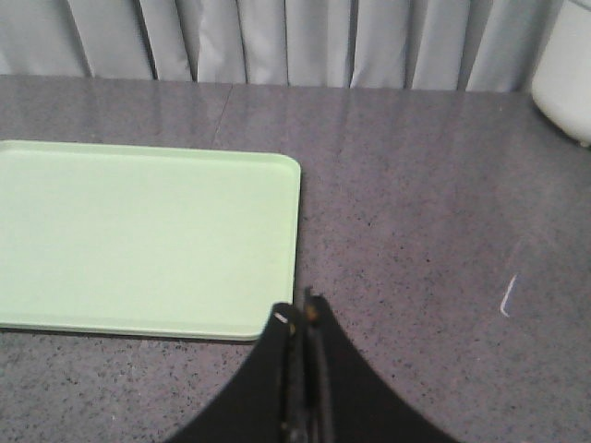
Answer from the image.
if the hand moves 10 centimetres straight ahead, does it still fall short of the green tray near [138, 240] yes
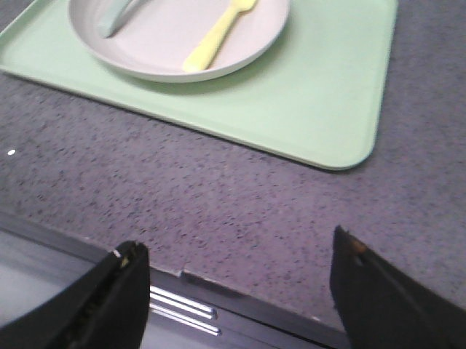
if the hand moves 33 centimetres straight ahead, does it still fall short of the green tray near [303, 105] no
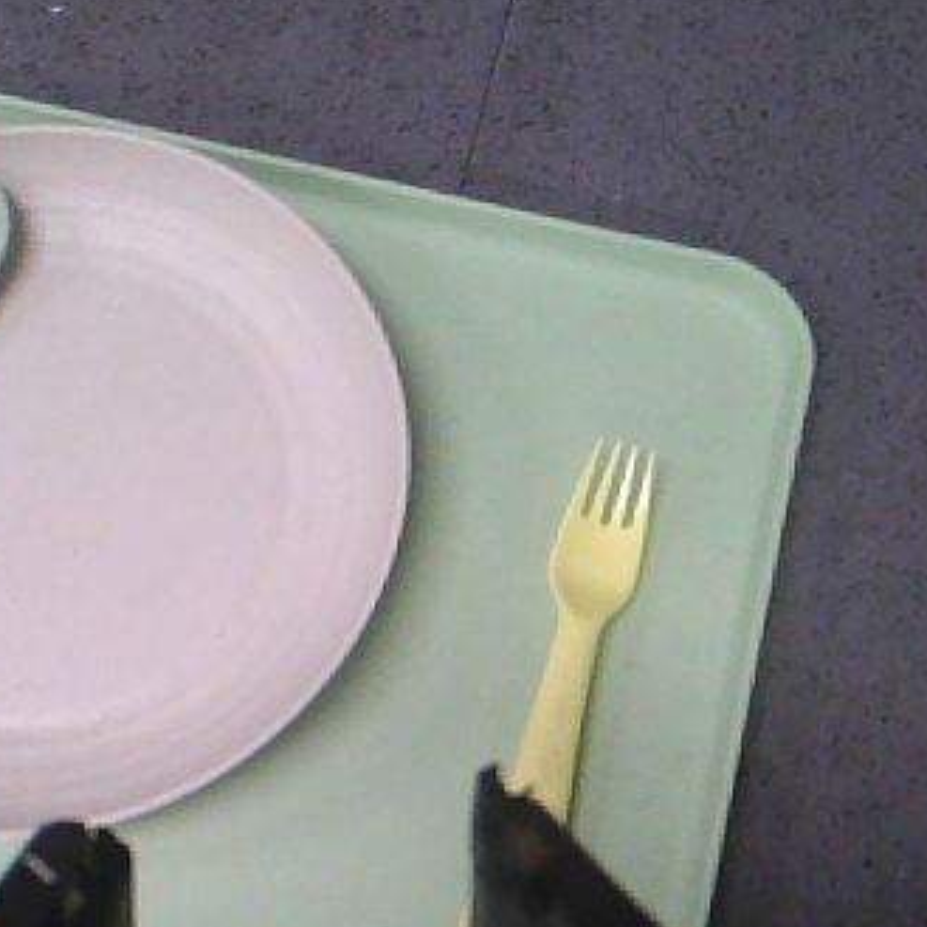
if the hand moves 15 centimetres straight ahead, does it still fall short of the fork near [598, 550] yes
